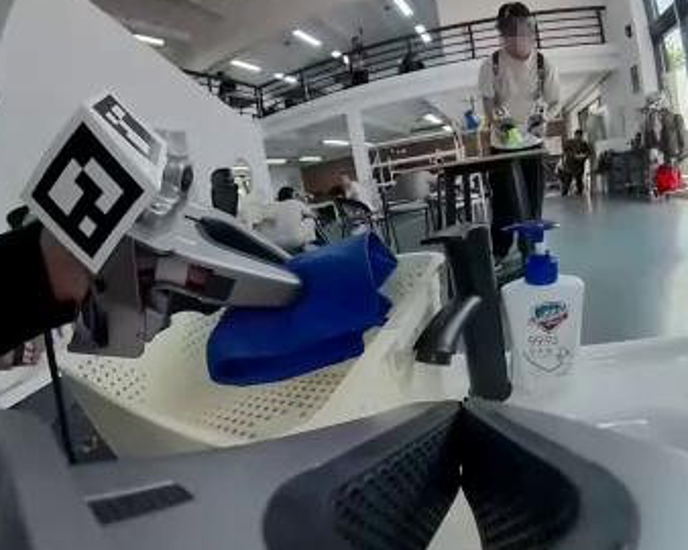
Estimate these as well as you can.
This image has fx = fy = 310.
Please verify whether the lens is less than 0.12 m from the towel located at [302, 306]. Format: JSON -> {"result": false}
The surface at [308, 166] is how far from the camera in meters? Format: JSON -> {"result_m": 7.65}
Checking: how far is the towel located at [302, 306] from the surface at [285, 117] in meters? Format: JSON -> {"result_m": 7.31}
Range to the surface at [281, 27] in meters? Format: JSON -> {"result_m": 5.85}
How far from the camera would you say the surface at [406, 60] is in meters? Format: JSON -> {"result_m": 5.41}
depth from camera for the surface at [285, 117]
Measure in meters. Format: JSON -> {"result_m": 6.58}
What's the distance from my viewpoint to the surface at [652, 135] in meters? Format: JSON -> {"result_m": 2.33}
